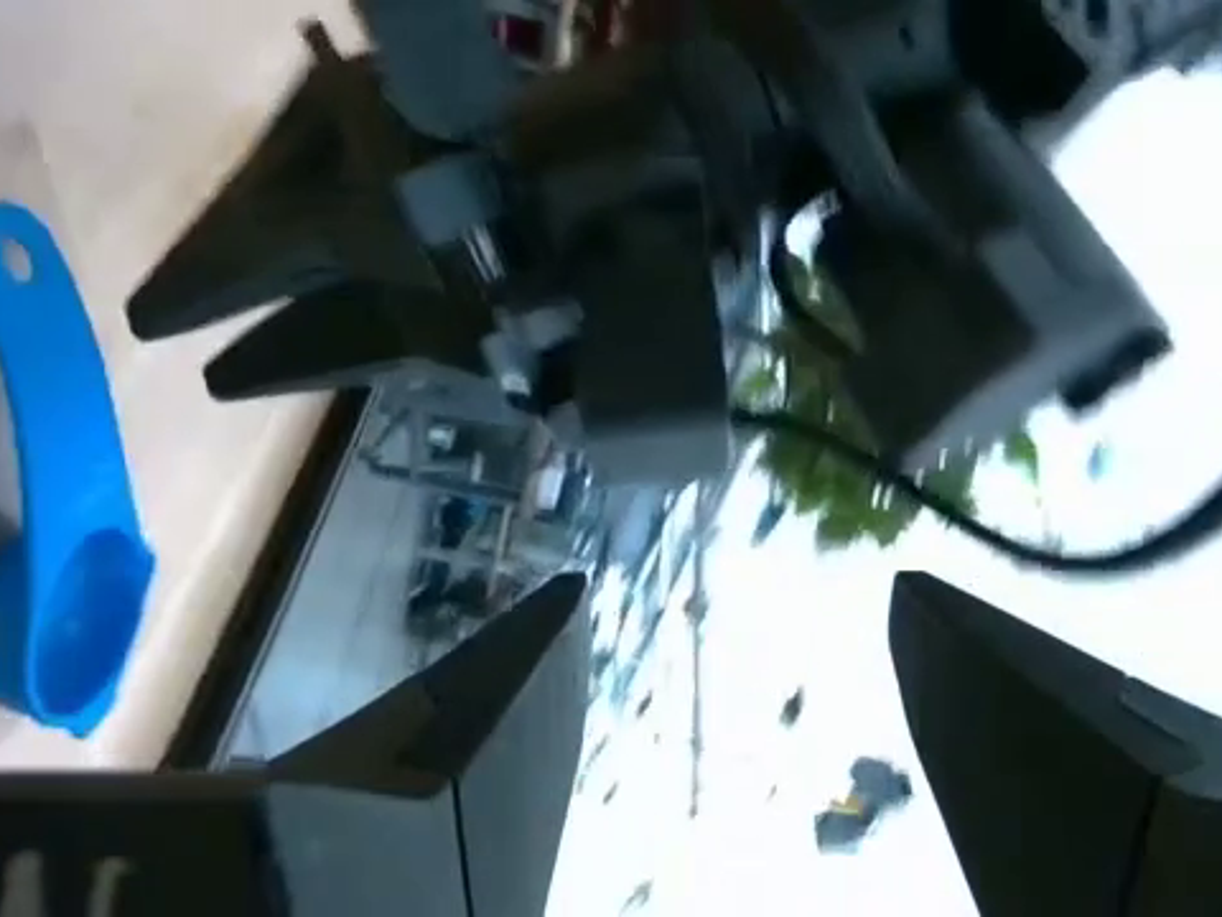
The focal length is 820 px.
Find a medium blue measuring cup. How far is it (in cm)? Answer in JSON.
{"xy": [57, 653], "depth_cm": 20.9}
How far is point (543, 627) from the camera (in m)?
0.09
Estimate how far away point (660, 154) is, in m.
0.19
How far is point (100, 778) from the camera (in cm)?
3.6
